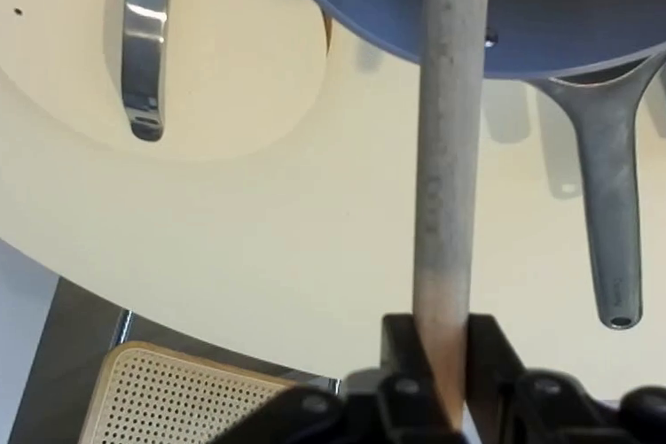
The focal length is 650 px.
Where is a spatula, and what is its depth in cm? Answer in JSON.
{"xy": [451, 162], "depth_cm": 14.4}
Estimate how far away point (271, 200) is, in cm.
51.2
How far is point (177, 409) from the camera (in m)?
1.112
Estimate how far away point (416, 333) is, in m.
0.155
